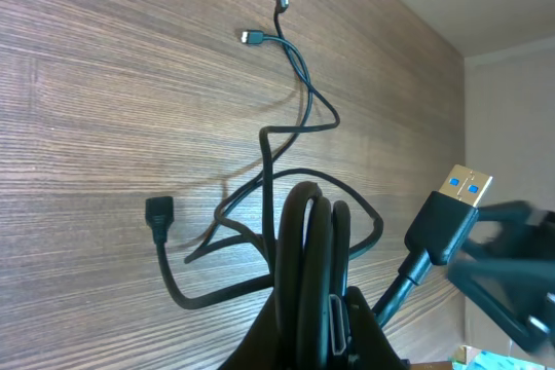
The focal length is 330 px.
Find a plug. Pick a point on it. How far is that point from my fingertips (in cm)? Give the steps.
Where the fingertips would meet: pixel (313, 303), depth: about 9.5 cm
Plug: pixel (159, 219), depth: about 31.3 cm
Forward = object depth - fingertip depth = 31.3 - 9.5 = 21.8 cm
Right of the fingertips: about -14.7 cm
Down from the fingertips: about -0.2 cm
Distance = sqrt(forward^2 + right^2 + down^2) = sqrt(21.8^2 + (-14.7)^2 + (-0.2)^2) = 26.3 cm
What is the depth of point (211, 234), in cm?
35.2
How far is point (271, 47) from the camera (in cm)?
41.5
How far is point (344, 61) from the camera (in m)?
0.523
